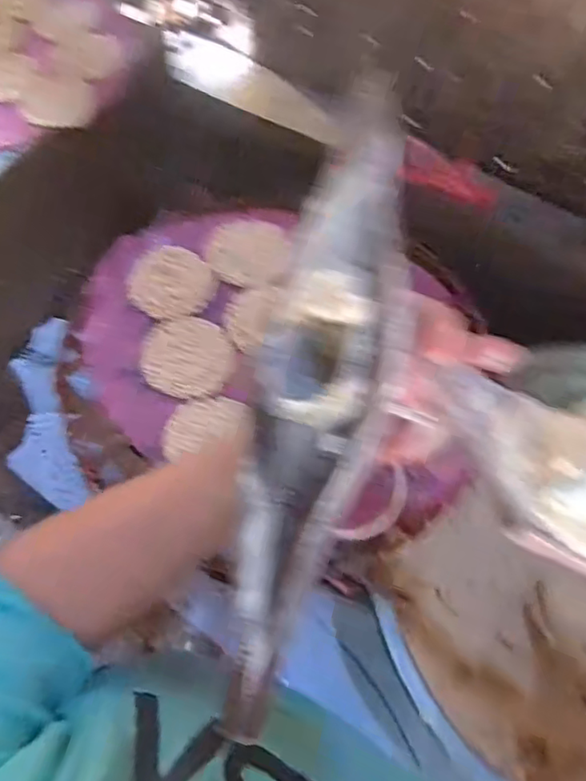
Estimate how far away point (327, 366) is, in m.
0.211
